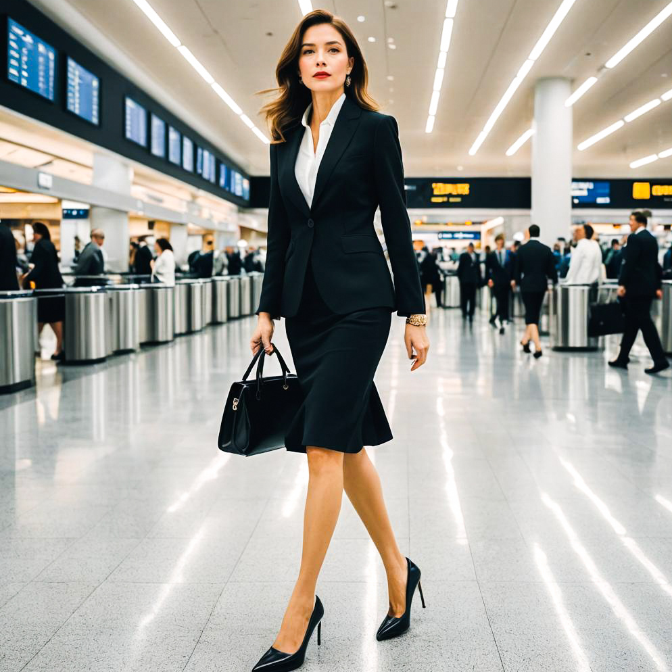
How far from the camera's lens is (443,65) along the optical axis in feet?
42.6

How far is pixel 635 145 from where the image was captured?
20605 mm

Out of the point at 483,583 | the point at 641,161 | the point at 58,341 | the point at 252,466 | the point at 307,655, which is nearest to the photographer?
the point at 307,655

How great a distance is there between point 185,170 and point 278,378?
625 inches

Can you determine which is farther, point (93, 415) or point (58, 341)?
point (58, 341)

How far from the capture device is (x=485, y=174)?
2624 centimetres

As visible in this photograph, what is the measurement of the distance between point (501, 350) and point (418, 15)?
4591 mm

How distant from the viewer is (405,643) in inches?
80.0

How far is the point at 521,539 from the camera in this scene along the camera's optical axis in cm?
287

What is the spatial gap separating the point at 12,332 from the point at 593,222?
23.1 metres

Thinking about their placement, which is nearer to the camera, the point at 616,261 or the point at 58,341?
the point at 58,341

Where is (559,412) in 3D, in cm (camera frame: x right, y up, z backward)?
(161, -55, -562)

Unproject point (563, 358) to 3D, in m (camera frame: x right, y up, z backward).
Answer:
(2.74, -0.27, -9.42)

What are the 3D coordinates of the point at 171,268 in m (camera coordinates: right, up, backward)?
(-2.42, 1.00, -11.48)

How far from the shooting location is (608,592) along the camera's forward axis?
2363 mm

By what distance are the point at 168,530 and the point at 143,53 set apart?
35.9 feet

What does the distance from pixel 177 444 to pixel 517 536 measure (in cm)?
232

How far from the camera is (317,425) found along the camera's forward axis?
189 centimetres

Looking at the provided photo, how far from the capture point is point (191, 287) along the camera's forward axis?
510 inches

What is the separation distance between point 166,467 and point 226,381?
10.5 ft

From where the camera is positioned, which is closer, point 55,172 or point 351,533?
point 351,533

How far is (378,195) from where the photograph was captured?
2.03 m

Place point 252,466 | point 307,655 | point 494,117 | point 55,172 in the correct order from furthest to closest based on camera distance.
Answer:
point 494,117
point 55,172
point 252,466
point 307,655
